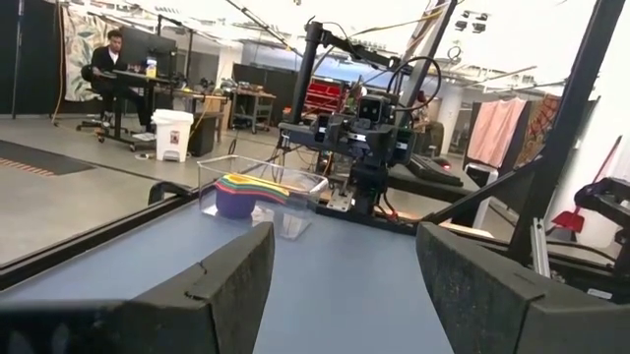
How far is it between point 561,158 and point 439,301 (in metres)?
0.75

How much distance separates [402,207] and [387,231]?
28.8cm

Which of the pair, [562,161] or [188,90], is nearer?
[562,161]

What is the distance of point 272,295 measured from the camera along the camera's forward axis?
0.43m

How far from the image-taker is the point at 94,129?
469.9 centimetres

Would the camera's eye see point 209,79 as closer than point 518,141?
No

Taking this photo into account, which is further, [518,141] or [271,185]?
[518,141]

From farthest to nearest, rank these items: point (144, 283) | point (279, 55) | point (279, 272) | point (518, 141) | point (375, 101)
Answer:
point (279, 55), point (518, 141), point (375, 101), point (279, 272), point (144, 283)

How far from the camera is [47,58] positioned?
437.8 cm

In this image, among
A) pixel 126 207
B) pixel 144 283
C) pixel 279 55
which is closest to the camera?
pixel 144 283

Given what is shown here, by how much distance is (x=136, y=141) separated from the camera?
13.268 ft

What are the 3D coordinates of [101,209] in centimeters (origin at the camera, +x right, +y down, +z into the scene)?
(-161.6, 22.1, 236.4)

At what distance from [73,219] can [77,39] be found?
3.80 meters

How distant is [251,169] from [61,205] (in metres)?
2.35

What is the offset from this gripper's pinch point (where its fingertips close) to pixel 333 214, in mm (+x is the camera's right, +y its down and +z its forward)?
(27, 63, 656)

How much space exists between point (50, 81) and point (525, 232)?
588.7 cm

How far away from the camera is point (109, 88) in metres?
4.15

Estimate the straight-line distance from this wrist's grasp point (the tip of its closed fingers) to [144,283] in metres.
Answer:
0.38

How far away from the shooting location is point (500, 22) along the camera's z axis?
4.05 m

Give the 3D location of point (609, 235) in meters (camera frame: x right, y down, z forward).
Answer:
(3.392, 0.641, 3.666)

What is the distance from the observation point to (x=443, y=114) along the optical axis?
457.2cm

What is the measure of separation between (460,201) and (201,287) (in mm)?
797

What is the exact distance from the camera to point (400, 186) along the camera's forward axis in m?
1.13

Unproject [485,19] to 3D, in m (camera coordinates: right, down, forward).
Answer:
(2.178, -2.094, 4.095)

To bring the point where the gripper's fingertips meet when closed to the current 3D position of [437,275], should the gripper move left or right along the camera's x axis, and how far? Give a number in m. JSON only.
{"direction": "right", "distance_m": 0.024}

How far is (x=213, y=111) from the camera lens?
480.9cm

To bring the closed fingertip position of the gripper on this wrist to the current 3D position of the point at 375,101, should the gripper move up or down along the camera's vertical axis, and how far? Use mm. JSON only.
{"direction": "up", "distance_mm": 164}
